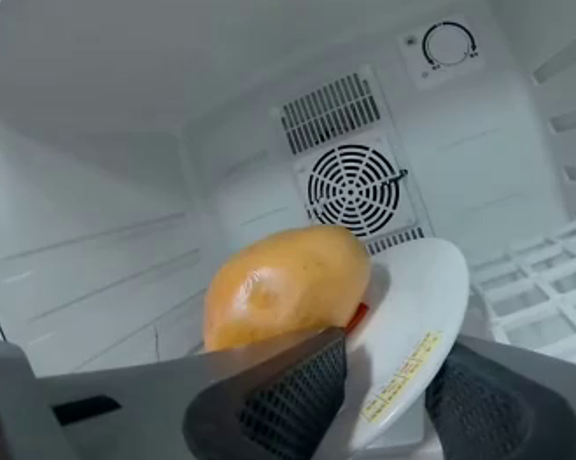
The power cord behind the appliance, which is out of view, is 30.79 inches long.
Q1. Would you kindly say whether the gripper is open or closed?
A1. Closed around an object

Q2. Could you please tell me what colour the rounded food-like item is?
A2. It is a yellowish orange.

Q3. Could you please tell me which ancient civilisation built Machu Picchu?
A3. The Inca

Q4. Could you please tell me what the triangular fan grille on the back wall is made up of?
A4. The grille is actually round, not triangular.

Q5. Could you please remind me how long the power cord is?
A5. 30.79 inches

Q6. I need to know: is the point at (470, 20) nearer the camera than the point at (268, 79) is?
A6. yes

